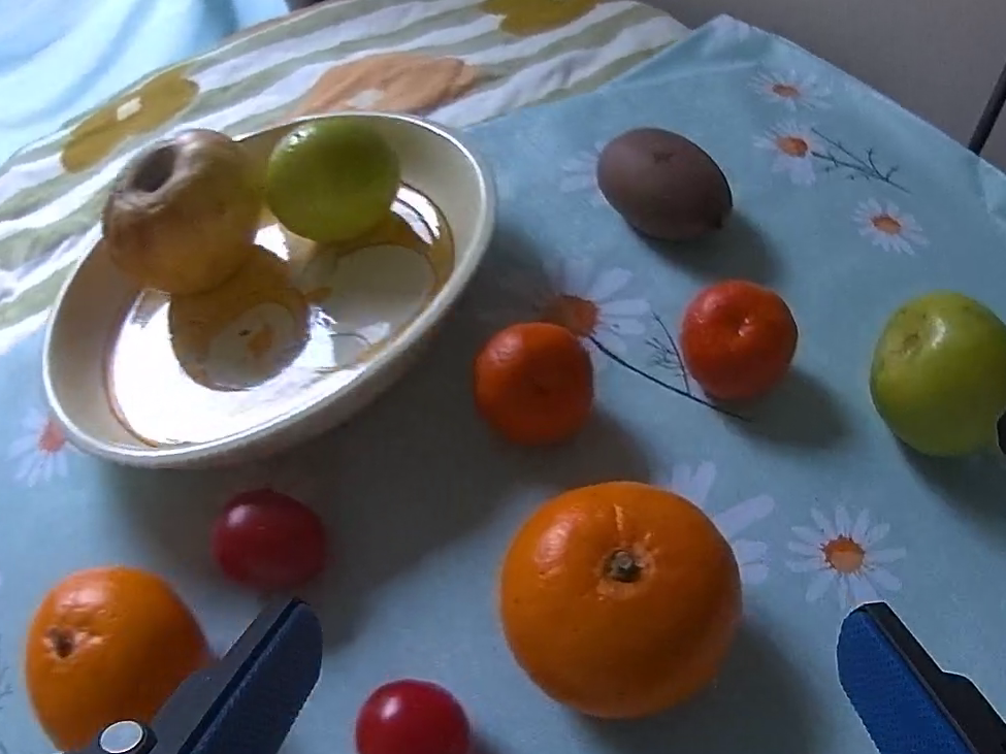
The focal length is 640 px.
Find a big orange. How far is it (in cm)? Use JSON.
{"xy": [621, 599], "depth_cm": 12.8}
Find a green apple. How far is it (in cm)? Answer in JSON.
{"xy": [946, 372], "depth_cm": 16.6}
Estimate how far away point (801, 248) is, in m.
0.256
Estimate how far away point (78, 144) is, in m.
0.701
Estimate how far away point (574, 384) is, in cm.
18.5
